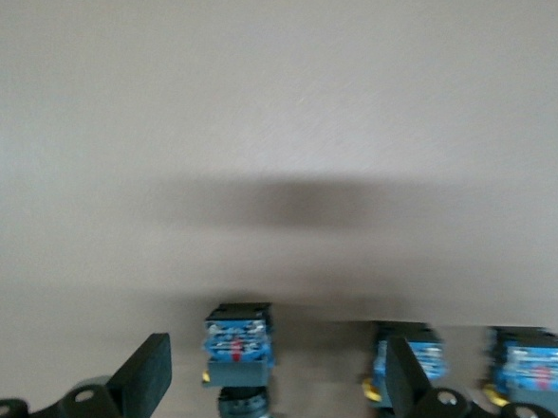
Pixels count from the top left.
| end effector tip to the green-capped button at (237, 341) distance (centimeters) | 5 |
